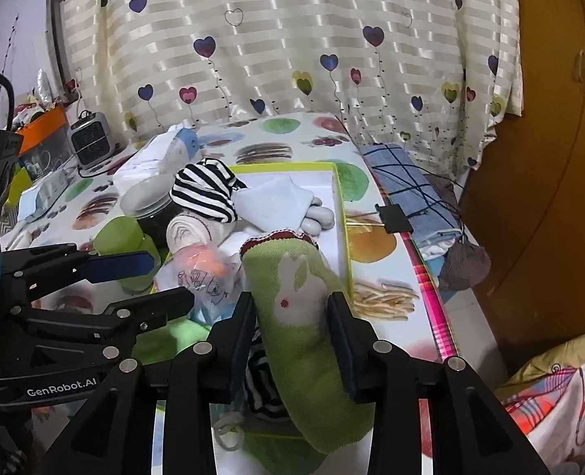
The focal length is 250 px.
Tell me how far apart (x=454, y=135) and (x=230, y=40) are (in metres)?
0.78

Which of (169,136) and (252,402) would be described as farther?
(169,136)

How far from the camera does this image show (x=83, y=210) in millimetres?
338

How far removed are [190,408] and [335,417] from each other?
67 mm

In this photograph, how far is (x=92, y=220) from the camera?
12.26 inches

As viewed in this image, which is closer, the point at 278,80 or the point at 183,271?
the point at 183,271

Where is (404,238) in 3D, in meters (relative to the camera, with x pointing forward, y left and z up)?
(0.246, -0.117, -0.001)

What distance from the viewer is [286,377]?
0.335 ft

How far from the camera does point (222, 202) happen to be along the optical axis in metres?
0.20

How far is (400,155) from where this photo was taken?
0.68 meters

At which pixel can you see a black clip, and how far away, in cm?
(393, 219), 26.7 cm

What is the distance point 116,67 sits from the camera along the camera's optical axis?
0.44 m

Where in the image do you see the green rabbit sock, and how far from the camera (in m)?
(295,289), 0.113 m

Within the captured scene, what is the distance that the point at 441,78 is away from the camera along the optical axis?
559 mm

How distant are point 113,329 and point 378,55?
30.65 inches

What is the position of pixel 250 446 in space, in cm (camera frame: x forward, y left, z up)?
(12.0, 2.6, -13.5)

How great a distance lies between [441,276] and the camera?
568 mm

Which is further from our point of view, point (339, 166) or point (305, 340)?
point (339, 166)

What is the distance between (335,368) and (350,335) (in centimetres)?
2.7
